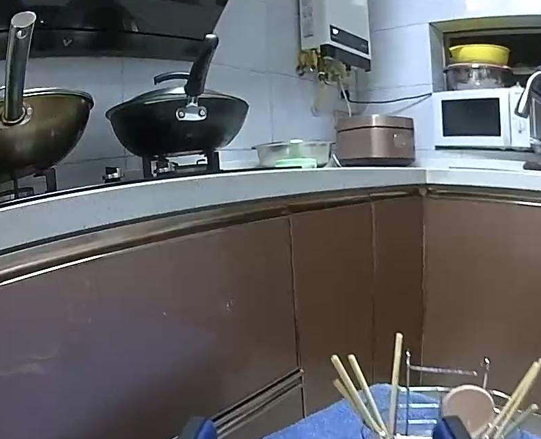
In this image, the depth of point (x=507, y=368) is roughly 103.3 centimeters.
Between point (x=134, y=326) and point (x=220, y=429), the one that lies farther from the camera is point (x=220, y=429).
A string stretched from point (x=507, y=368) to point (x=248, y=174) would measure 95.6 centimeters.
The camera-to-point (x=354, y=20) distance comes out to 162.9 centimeters.
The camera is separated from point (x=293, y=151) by 126.0 centimeters.
